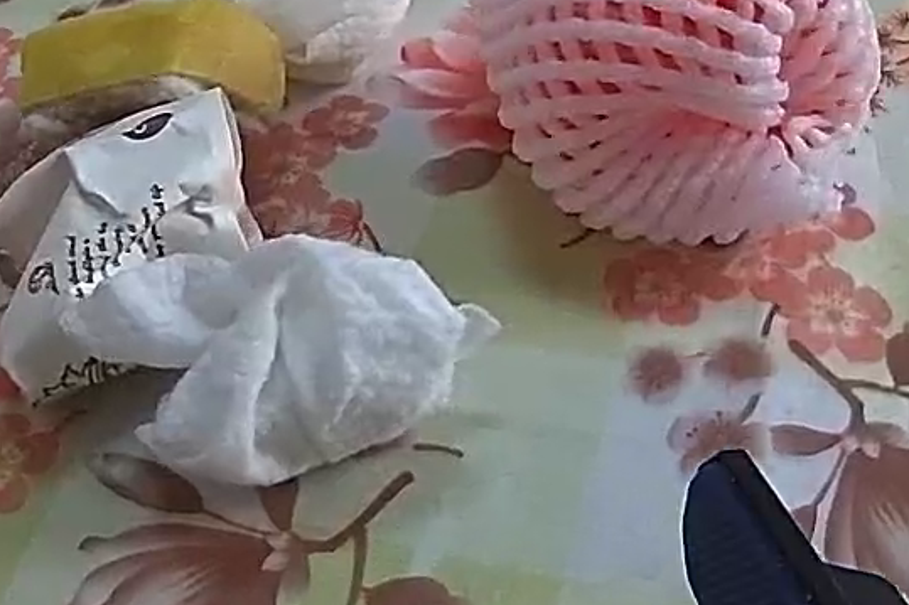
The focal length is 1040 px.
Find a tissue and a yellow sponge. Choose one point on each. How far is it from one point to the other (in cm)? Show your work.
Tissue: pixel (314, 348), depth ≈ 19.9 cm
Yellow sponge: pixel (201, 34), depth ≈ 26.1 cm
Difference across the image ≈ 7.6 cm
Depth difference = 26.1 - 19.9 = 6.2 cm
Distance = √(difference across the image² + depth difference²) = √(7.6² + 6.2²) = 9.8 cm
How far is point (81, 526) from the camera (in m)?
0.220
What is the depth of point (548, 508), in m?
0.203
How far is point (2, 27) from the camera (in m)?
0.387
